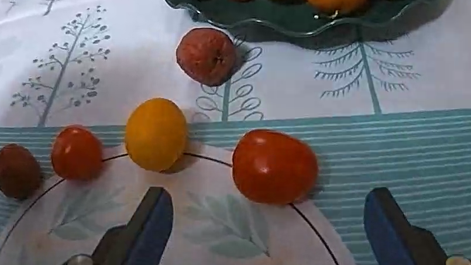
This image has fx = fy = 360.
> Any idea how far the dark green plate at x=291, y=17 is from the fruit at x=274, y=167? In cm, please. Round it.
I'd say 11 centimeters.
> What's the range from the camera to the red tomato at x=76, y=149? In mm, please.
It's 163 millimeters away.
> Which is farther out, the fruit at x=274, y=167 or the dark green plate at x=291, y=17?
The dark green plate is the farther one.
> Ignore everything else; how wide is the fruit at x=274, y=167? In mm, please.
36 millimeters, roughly.
